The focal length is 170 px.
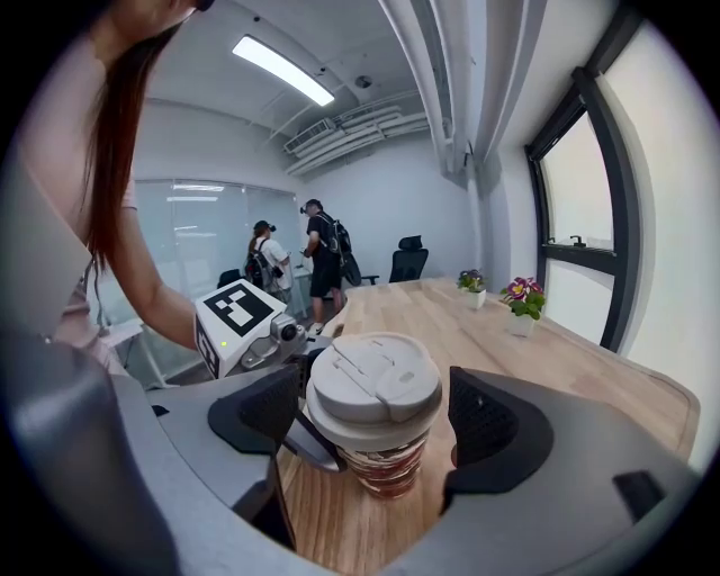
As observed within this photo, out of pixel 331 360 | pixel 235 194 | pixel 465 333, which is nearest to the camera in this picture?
pixel 331 360

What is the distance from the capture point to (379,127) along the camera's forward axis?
6.224 ft

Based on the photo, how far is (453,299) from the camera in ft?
2.351

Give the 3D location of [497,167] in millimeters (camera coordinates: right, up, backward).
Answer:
(1191, 1089, -1133)

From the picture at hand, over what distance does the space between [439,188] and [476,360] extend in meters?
2.613

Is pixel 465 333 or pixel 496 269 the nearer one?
pixel 465 333

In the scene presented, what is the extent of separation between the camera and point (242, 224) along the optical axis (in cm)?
221.7

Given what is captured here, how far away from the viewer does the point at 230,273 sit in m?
2.030

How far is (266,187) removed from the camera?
8.108 feet

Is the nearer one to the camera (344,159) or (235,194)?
(235,194)

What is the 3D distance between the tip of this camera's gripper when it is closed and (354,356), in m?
0.009

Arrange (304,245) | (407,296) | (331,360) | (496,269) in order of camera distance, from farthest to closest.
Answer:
(304,245) → (496,269) → (407,296) → (331,360)

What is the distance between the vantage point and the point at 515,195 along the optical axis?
1.039m

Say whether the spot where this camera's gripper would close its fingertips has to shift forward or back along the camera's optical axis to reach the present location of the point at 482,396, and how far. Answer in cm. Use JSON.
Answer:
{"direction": "back", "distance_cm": 5.3}

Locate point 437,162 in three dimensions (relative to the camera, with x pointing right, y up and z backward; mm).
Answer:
(1036, 1843, -2106)

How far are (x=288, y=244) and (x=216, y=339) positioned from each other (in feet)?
11.160

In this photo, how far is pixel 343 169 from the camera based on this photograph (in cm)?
275.5

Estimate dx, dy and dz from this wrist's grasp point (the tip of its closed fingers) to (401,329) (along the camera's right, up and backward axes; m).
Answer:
(0.114, -0.085, -0.420)

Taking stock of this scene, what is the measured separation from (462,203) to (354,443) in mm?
2779

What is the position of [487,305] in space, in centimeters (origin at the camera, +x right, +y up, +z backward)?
(47.7, -7.8, -59.2)

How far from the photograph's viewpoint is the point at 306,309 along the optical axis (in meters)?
3.207

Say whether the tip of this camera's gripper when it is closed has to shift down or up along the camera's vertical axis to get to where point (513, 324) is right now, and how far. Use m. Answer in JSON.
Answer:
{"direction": "down", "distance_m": 0.049}

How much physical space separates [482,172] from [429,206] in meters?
0.880

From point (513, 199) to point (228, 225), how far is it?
339.7cm

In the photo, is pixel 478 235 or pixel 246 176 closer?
pixel 478 235

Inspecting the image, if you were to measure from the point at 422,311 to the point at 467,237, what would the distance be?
2.150 m

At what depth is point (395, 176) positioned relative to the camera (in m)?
2.418
